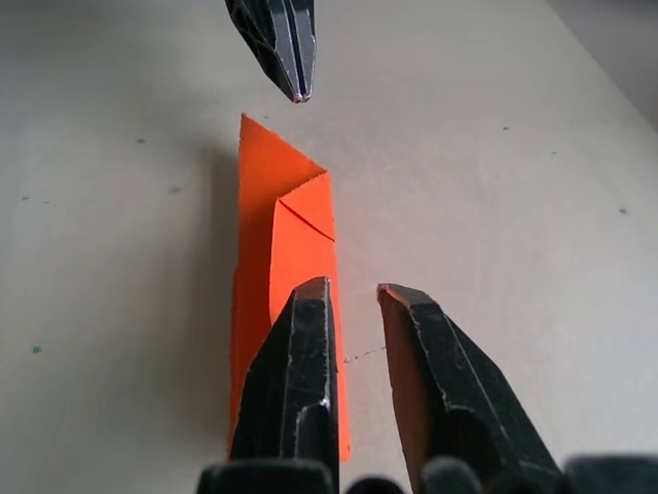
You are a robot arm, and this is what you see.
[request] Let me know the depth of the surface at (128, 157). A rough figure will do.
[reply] approx. 19 cm
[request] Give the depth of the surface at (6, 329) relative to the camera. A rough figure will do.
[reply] approx. 14 cm
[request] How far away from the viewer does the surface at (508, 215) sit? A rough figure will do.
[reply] approx. 20 cm
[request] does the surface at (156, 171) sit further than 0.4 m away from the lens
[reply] no
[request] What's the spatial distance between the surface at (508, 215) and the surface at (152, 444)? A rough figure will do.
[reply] approx. 18 cm
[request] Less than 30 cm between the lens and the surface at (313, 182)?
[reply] yes
